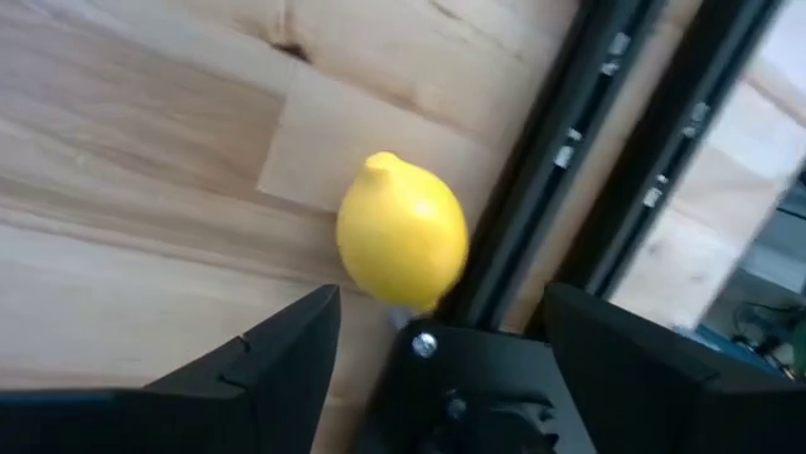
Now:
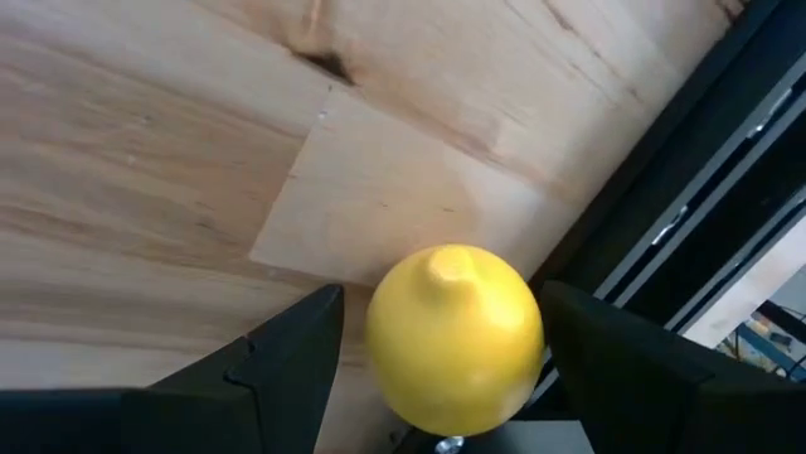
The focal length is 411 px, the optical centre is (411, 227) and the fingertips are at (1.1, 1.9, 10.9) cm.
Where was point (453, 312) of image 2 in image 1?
[379, 189]
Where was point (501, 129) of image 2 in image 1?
[422, 90]
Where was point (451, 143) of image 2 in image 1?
[389, 101]
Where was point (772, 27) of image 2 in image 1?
[605, 0]
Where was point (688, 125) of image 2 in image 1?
[565, 75]
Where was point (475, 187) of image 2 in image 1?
[412, 135]
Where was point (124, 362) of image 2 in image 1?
[172, 273]
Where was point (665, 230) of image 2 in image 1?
[563, 152]
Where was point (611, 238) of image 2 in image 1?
[528, 169]
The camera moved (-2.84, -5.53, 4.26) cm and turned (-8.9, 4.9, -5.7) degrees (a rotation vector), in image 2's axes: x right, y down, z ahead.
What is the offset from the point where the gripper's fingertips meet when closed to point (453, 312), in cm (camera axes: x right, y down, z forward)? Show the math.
In image 1: (379, 189)
Lens distortion: small
Without the rotation = (379, 189) rotated by (8.9, -4.9, 5.7) degrees = (349, 118)
Parallax in y = 118 − 312 = -194 px
Pixels from centre = 118 − 227 = -109 px
Depth = (focal length × move down − pixels from centre × move ahead) ÷ parallax = (411 × (-5.53) − (-109) × 4.26) ÷ (-194) = (-2272.83 − (-464.34)) ÷ (-194) = -1808.49 ÷ (-194) = 9.3 cm
Right of the camera = (x − centre x) × depth ÷ focal length = (453 − 411) × 9.3 ÷ 411 = 1.0 cm
Down from the camera = (y − centre y) × depth ÷ focal length = (312 − 227) × 9.3 ÷ 411 = 1.9 cm
Offset = (right, down, depth) − fingertips = (1.0, 1.9, 9.3) − (1.1, 1.9, 10.9) = (-0.1, 0.0, -1.6) cm
Would the fingertips close on that exact spot? yes
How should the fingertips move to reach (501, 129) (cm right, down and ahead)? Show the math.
In image 1: (422, 90)
Lens distortion: small
Without the rotation = (422, 90) rotated by (8.9, -4.9, 5.7) degrees = (404, 15)
Parallax in y = 15 − 129 = -114 px
Pixels from centre = 15 − 227 = -212 px
Depth = (focal length × move down − pixels from centre × move ahead) ÷ parallax = (411 × (-5.53) − (-212) × 4.26) ÷ (-114) = (-2272.83 − (-903.12)) ÷ (-114) = -1369.71 ÷ (-114) = 12.0 cm
Right of the camera = (x − centre x) × depth ÷ focal length = (501 − 411) × 12.0 ÷ 411 = 2.6 cm
Down from the camera = (y − centre y) × depth ÷ focal length = (129 − 227) × 12.0 ÷ 411 = -2.9 cm
Offset = (right, down, depth) − fingertips = (2.6, -2.9, 12.0) − (1.1, 1.9, 10.9) = (1.5, -4.8, 1.1) cm
Would the fingertips close on that exact spot? no
